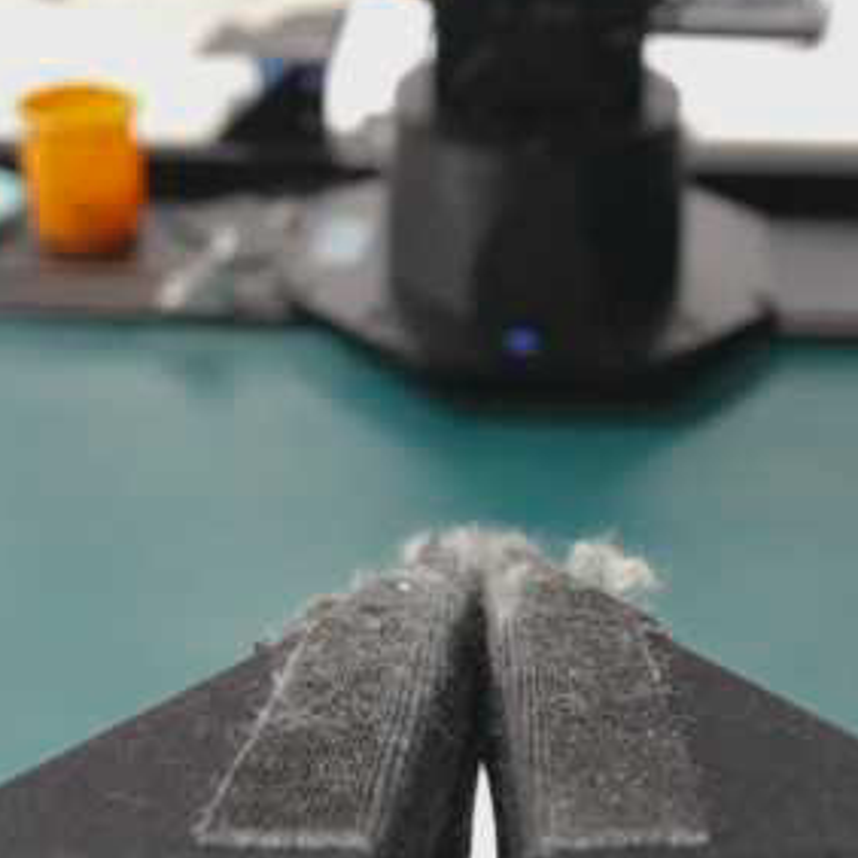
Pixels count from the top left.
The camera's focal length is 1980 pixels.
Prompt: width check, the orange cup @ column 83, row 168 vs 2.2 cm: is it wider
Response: yes

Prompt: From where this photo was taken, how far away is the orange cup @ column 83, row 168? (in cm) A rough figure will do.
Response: approximately 85 cm

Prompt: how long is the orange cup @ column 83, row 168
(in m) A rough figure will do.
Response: approximately 0.08 m

